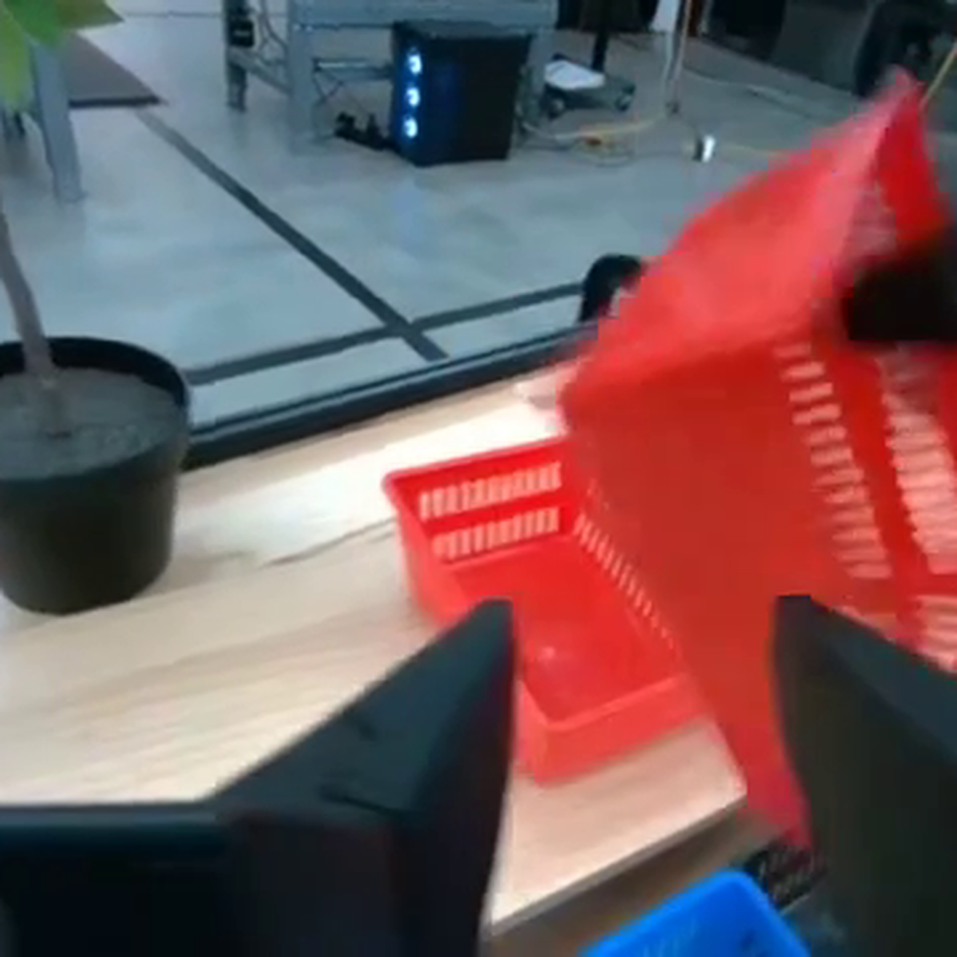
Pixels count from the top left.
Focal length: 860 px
What would it take, sideways and vertically, for the arm to point at the basket at 809,493? Answer in centimetres. Answer: Right 2.9 cm, up 0.7 cm
What's the distance to the basket at 809,493 from the camera position? Answer in centimetres. Answer: 13.8 cm
